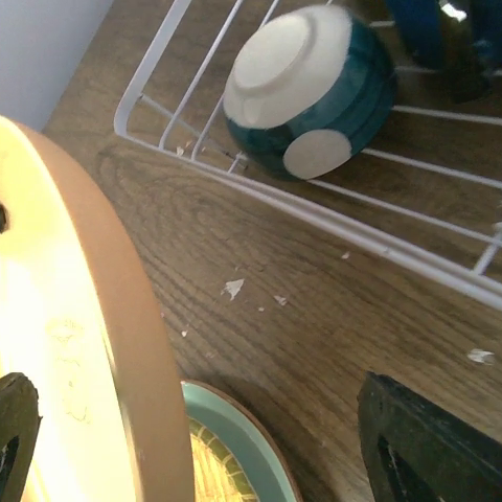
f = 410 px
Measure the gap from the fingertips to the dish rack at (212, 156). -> Something like 30.6 centimetres.
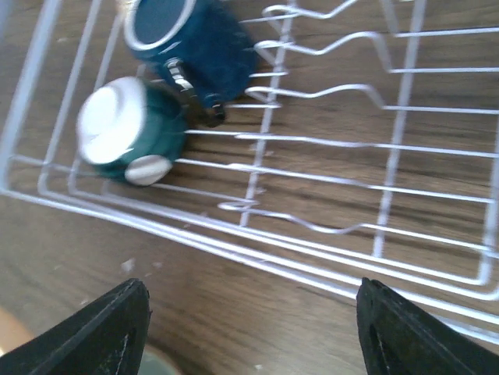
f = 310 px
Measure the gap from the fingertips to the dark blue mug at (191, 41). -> Something like 20.6 centimetres.
